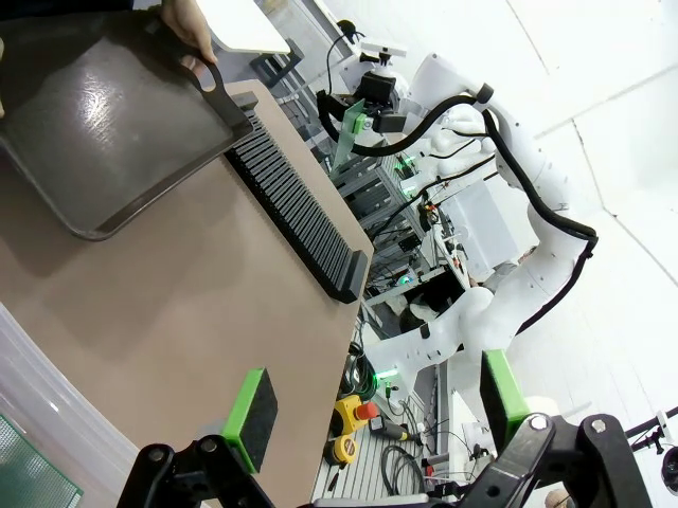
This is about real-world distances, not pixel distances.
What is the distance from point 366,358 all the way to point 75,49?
95.8cm

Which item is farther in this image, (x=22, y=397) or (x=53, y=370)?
(x=22, y=397)

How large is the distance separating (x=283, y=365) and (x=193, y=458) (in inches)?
19.47

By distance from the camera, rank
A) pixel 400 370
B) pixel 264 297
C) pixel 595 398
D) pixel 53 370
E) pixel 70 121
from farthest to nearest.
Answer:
pixel 595 398 > pixel 400 370 > pixel 264 297 > pixel 70 121 > pixel 53 370

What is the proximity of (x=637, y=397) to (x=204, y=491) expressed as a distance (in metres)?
2.807

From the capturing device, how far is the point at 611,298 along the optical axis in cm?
275.2

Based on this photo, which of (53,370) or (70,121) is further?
(70,121)

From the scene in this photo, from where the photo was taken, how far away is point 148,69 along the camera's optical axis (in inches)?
19.09

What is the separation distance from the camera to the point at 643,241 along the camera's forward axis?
9.706 ft

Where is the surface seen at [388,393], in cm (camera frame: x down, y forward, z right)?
(36.9, 101.3, 13.7)

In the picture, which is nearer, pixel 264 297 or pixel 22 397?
pixel 22 397

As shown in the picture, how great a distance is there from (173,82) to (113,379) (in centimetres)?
44.4

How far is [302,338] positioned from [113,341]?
348 mm

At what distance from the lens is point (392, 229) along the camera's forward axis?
2691 millimetres

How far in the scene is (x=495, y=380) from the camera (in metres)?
0.112

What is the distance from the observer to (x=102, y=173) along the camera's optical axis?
374 mm

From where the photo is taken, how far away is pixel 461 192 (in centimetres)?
254.6

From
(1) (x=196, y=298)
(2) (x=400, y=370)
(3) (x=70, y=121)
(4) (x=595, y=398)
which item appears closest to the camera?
(3) (x=70, y=121)

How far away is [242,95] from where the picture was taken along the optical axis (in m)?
0.762

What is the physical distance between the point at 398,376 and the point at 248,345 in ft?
1.997

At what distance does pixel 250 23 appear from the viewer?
1.107 m

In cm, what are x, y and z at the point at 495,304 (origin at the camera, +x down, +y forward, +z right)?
(10.6, 86.0, 37.2)

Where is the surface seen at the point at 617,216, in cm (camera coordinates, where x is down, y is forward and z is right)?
(-49.5, 357.6, 318.8)
